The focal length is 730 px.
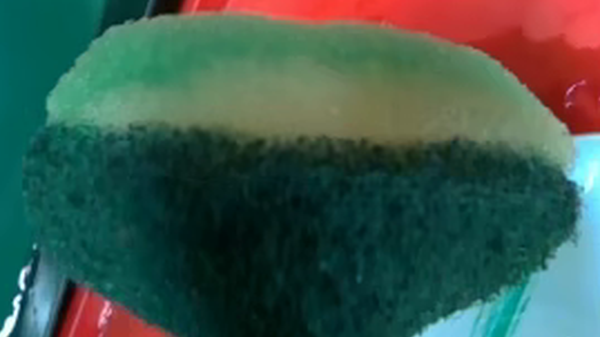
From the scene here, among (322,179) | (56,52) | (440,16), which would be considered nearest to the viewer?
(322,179)

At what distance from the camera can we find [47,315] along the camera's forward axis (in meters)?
0.206

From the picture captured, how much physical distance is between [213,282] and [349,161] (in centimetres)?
1.7

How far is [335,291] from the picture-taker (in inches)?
2.76

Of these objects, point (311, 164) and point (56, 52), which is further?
point (56, 52)

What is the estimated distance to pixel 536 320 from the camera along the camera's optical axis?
252 mm

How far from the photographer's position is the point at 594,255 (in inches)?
9.76

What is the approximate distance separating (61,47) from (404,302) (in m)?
0.144

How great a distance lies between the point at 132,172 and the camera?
0.069 meters

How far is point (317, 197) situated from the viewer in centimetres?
6.7

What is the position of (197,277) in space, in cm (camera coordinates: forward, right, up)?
(7.0, -1.0, -1.0)

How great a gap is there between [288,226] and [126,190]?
16mm

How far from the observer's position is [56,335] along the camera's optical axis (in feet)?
0.681

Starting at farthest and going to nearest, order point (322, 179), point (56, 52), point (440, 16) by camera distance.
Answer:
point (440, 16)
point (56, 52)
point (322, 179)

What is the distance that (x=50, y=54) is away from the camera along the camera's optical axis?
18.9 centimetres

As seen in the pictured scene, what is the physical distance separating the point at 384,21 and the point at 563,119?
71 mm

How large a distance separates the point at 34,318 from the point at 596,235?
178 mm

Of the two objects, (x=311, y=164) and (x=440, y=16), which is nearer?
(x=311, y=164)

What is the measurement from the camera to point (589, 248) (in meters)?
0.246

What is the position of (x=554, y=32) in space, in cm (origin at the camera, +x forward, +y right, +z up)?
(22.2, 8.0, 4.3)

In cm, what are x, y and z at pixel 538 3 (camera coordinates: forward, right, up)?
(21.8, 7.4, 5.1)

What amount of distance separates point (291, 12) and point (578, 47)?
9.5 centimetres
